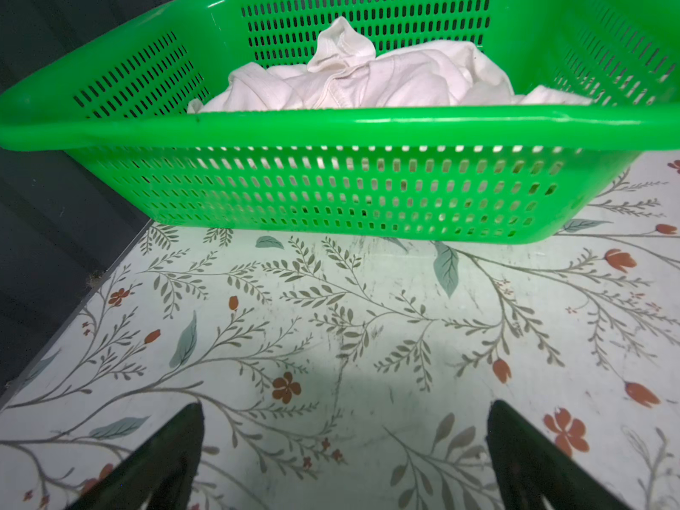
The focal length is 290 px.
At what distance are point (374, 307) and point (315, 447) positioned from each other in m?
0.072

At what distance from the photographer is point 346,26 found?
0.266m

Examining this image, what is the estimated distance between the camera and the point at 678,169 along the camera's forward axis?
0.200m

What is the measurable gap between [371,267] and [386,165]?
0.232ft

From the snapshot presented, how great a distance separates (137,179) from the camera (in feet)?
0.572

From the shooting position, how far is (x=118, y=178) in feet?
0.578

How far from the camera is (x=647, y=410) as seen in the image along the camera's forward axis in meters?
0.121

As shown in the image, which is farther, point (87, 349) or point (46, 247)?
point (46, 247)

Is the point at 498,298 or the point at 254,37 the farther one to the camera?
the point at 254,37

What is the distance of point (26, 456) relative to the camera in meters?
0.145

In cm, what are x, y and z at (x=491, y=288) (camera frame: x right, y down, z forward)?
(8.8, 1.8, 16.5)

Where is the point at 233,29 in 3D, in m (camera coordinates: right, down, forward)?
(-0.111, -0.221, 0.302)

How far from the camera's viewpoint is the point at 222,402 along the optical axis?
148mm

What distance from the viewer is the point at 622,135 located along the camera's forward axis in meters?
0.086

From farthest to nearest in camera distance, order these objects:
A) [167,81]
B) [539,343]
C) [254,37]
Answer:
[254,37]
[167,81]
[539,343]

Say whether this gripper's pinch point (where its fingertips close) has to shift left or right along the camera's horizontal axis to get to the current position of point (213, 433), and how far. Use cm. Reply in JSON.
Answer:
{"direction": "left", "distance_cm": 6.2}

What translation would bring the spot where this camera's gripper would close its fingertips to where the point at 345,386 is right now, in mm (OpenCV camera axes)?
(2, 11, 50)

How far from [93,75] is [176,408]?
22.3 cm

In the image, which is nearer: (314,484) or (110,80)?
(314,484)

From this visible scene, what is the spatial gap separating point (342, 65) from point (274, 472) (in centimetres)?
29.0

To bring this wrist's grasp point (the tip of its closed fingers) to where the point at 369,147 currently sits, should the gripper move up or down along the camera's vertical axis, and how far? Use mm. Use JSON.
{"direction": "up", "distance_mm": 91}

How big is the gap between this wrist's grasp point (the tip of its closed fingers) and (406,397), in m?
0.055

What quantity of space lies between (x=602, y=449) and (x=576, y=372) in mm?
30

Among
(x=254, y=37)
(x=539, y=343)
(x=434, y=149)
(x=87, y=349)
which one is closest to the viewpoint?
(x=434, y=149)

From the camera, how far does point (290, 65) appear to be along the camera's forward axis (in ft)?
0.968

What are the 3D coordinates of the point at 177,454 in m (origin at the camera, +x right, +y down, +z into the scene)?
(-0.045, 0.052, 0.081)

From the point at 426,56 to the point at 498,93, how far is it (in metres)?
0.067
